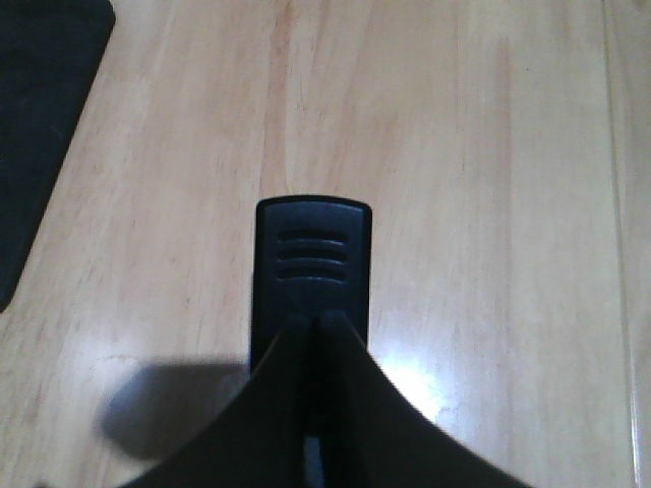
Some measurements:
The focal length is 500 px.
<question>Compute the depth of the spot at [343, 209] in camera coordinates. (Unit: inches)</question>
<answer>5.3 inches</answer>
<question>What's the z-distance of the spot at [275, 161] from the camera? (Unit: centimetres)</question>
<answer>24.3 centimetres</answer>
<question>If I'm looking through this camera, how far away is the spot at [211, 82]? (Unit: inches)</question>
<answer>10.3 inches</answer>
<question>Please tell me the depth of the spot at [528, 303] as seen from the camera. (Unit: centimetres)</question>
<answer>21.2 centimetres</answer>
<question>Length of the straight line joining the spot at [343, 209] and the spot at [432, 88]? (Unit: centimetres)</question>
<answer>14.6 centimetres</answer>
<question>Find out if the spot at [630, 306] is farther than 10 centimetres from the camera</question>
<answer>Yes</answer>
